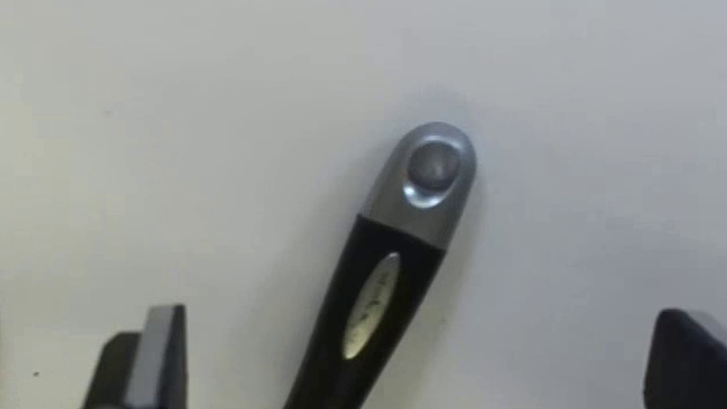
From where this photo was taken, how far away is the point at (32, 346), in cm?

32.5

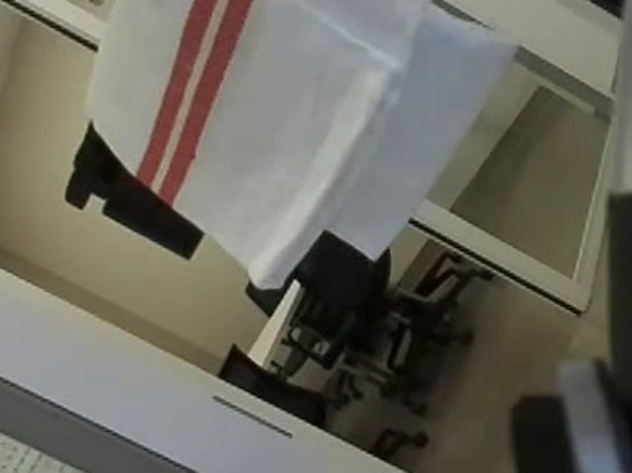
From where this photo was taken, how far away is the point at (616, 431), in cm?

13.9

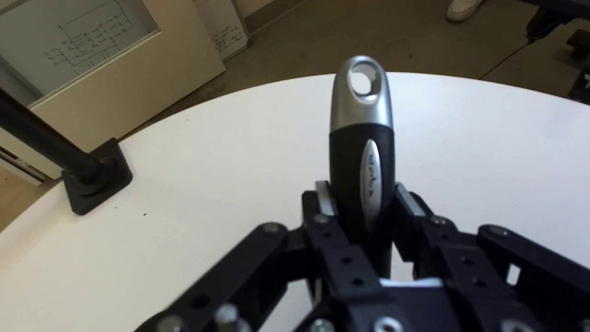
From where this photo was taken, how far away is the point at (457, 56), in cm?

139.9

